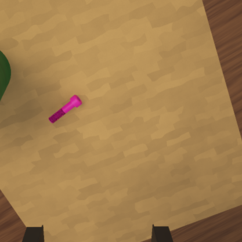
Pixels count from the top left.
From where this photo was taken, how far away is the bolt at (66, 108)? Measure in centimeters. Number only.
31
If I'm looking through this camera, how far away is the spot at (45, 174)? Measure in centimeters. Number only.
35
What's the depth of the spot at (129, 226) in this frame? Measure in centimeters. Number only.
39
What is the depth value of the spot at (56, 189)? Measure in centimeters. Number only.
36
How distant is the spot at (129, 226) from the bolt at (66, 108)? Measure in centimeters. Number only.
18
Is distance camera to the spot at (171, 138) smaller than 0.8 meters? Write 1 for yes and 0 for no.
1
